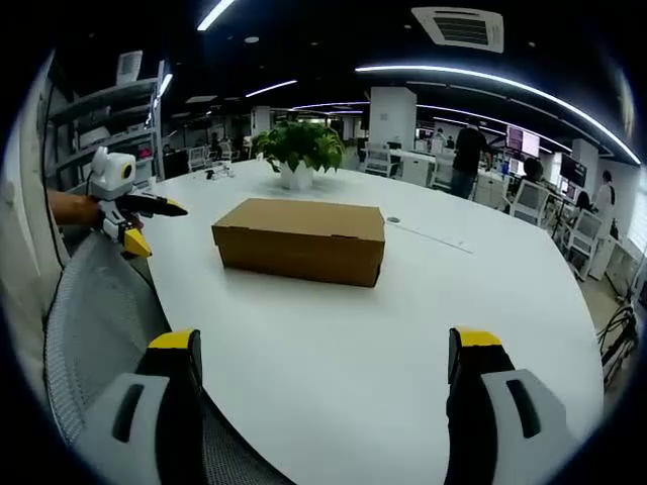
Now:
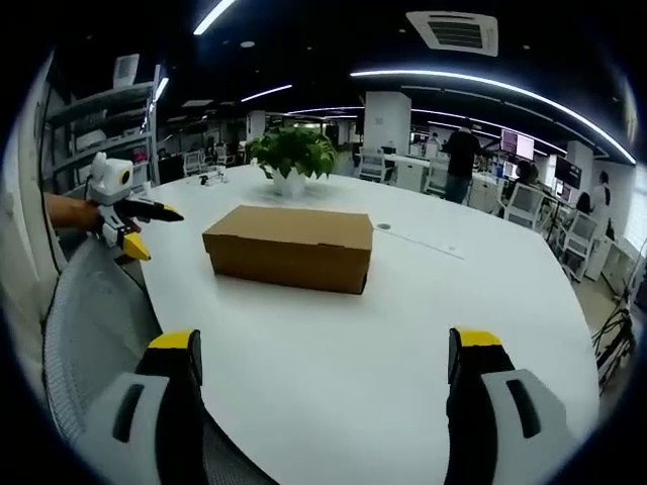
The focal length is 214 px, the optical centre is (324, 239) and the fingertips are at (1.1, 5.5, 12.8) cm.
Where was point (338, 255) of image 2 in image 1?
[351, 247]
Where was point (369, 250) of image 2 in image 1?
[383, 242]
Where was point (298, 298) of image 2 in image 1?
[310, 291]
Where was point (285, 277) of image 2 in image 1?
[296, 270]
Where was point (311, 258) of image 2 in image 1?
[323, 250]
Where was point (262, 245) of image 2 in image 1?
[273, 236]
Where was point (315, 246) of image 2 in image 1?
[328, 237]
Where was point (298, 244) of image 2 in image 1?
[310, 235]
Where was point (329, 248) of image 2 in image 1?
[342, 239]
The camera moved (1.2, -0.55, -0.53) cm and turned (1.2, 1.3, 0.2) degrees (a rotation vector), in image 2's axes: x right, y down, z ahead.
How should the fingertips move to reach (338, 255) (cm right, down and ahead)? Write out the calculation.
Match in image 1: (351, 247)
Lens distortion: small
Corrected for the turn = (351, 247) rotated by (-1.2, -1.3, -0.2) degrees = (346, 251)
Shift in x = 346 - 338 = 8 px, too small to triangulate
Depth: about 32.5 cm
Right of the camera: about 2.2 cm
Down from the camera: about 2.6 cm
From the fingertips = (right, down, depth) - fingertips = (2.2, 2.6, 32.5) - (1.1, 5.5, 12.8) = (1.1, -2.9, 19.7) cm
Is that point where the fingertips would close? no
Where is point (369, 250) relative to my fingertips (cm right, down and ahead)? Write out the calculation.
Match in image 1: (383, 242)
Lens distortion: small
Corrected for the turn = (383, 242) rotated by (-1.2, -1.3, -0.2) degrees = (378, 246)
Shift in x = 378 - 369 = 9 px, too small to triangulate
Depth: about 31.2 cm
Right of the camera = (x - centre x) * depth / focal length = (369 - 324) * 31.2 / 214 = 6.6 cm
Down from the camera = (y - centre y) * depth / focal length = (250 - 239) * 31.2 / 214 = 1.6 cm
From the fingertips = (right, down, depth) - fingertips = (6.6, 1.6, 31.2) - (1.1, 5.5, 12.8) = (5.5, -3.9, 18.4) cm
Is that point where the fingertips would close? no
